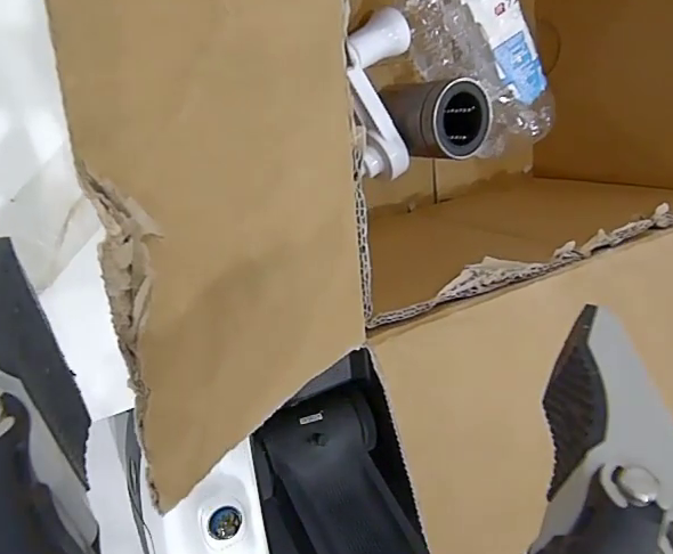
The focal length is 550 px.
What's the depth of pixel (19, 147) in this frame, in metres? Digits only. 0.282
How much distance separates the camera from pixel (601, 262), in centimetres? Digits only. 30.8
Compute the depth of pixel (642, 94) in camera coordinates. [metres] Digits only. 0.399
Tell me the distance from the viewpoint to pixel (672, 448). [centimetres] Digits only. 9.0
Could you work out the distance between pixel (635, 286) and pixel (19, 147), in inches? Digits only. 13.9
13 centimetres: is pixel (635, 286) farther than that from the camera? Yes.
